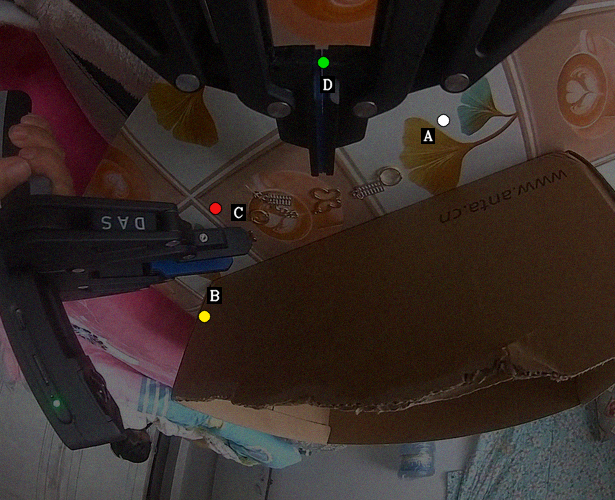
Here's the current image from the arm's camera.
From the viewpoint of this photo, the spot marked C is 0.184 meters away.
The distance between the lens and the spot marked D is 0.064 meters.
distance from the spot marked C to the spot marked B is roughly 0.092 meters
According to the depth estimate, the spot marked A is 0.117 meters from the camera.
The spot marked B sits 0.223 meters from the camera.
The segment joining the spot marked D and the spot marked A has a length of 0.081 meters.
